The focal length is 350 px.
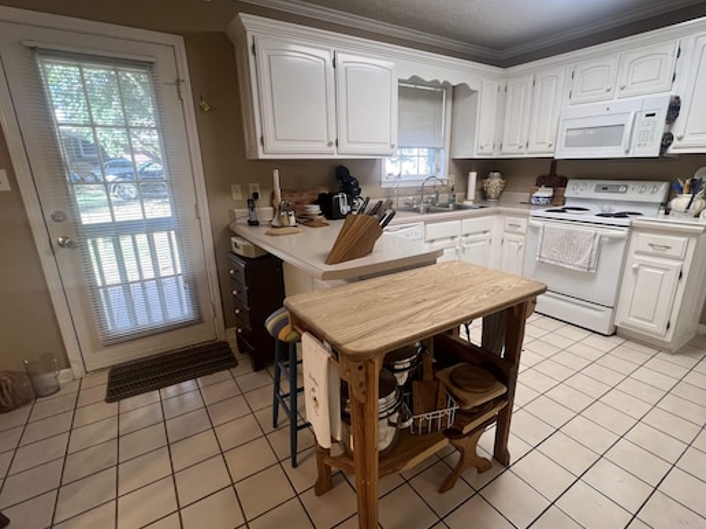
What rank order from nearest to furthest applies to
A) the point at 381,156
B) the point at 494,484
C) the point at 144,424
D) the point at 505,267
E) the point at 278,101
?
the point at 494,484, the point at 144,424, the point at 278,101, the point at 381,156, the point at 505,267

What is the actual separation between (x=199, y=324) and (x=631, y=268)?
3335 mm

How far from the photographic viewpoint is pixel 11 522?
144 cm

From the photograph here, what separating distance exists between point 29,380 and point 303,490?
6.25 feet

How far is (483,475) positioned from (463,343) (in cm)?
59

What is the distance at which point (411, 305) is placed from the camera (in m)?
1.19

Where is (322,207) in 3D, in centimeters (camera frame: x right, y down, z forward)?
(-24, -47, 288)

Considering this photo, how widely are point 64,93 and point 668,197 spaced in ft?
14.0

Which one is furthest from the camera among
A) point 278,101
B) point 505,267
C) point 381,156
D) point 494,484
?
point 505,267

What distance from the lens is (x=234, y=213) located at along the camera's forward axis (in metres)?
2.68

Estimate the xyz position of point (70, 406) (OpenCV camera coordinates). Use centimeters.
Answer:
(-167, 85, 215)

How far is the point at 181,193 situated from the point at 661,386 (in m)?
3.43

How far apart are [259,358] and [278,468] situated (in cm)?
87

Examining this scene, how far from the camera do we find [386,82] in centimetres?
278

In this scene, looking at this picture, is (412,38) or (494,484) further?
(412,38)

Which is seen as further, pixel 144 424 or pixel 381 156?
pixel 381 156

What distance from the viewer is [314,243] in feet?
6.42

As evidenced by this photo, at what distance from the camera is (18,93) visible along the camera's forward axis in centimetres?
203

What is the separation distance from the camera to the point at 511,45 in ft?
11.5

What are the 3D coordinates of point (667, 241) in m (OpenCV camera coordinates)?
(2.19, -0.16, 2.28)

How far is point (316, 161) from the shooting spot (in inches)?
115

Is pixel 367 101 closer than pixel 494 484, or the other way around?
pixel 494 484

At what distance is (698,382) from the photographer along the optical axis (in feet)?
6.83
